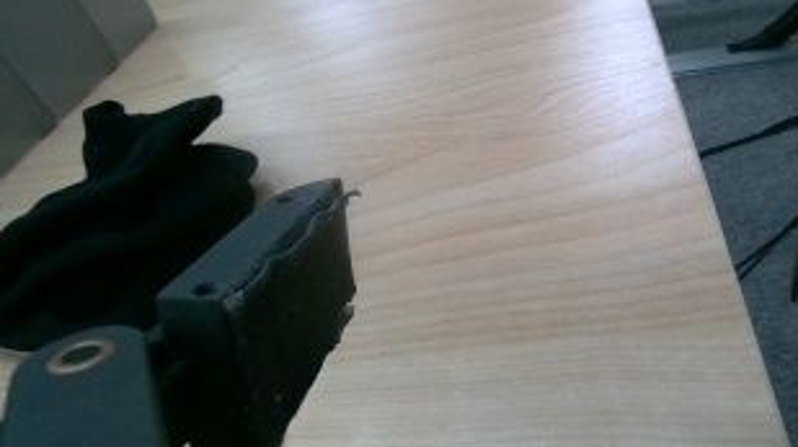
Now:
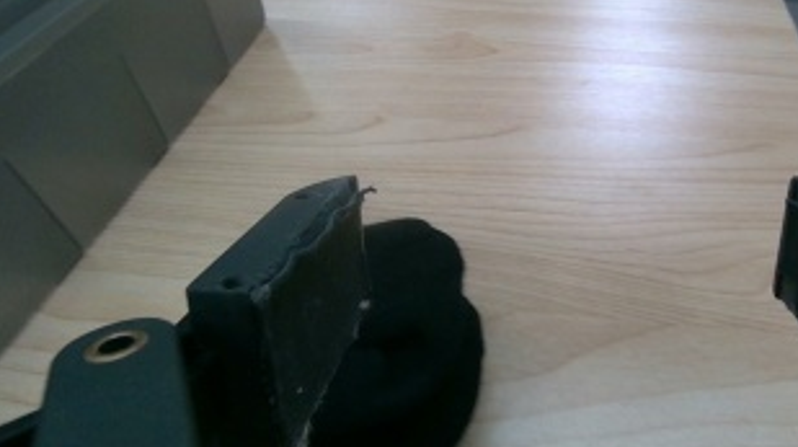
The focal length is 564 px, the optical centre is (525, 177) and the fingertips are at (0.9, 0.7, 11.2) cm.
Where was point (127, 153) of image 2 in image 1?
[8, 124]
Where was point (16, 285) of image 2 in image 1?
out of view
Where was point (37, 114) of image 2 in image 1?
out of view
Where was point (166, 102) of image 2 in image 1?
[50, 86]
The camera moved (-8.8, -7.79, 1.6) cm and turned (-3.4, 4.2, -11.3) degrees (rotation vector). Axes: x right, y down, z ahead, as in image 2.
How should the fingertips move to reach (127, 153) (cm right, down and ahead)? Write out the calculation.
Match in image 1: (8, 124)
Lens distortion: small
Without the rotation = (8, 124) rotated by (3.4, -4.2, 11.3) degrees = (-55, -29)
Parallax in x = -55 − 127 = -182 px
Pixels from centre = -55 − 525 = -580 px
Depth = (focal length × move right − pixels from centre × move ahead) / parallax = (564 × (-8.8) − (-580) × 1.6) / (-182) = (-4963.2 − (-928)) / (-182) = -4035.2 / (-182) = 22.2 cm
Right of the camera ≈ -15.9 cm
Down from the camera ≈ -0.9 cm
From the fingertips = (right, down, depth) − fingertips = (-15.9, -0.9, 22.2) − (0.9, 0.7, 11.2) = (-16.8, -1.6, 11.0) cm
Would the fingertips close on that exact spot? no
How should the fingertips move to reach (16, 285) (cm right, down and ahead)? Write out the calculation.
Match in image 1: out of view, so can't triangulate
Depth by eye ≈ 18.0 cm
Right of the camera ≈ -16.4 cm
Down from the camera ≈ 3.5 cm
From the fingertips = (right, down, depth) − fingertips = (-16.4, 3.5, 18.0) − (0.9, 0.7, 11.2) = (-17.3, 2.8, 6.8) cm
Would the fingertips close on that exact spot? no
